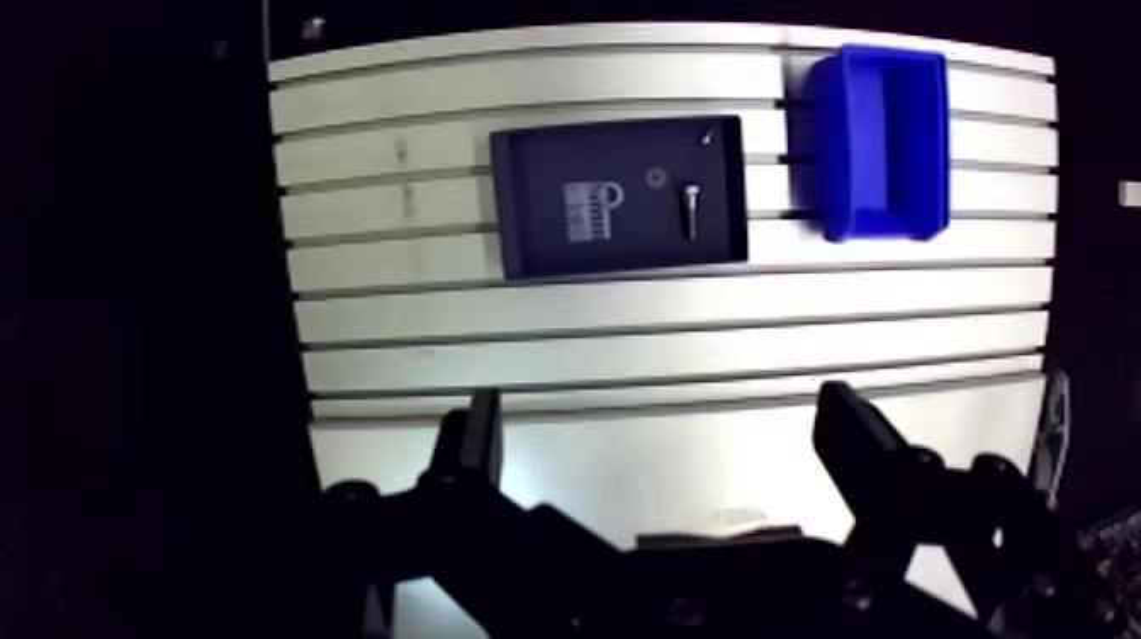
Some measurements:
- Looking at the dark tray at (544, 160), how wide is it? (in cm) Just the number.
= 12.8
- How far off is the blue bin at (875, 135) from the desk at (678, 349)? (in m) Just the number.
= 0.276
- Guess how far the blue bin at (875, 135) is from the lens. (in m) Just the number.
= 0.529
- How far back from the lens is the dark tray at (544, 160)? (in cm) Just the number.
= 54.2
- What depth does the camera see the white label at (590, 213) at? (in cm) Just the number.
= 55.3
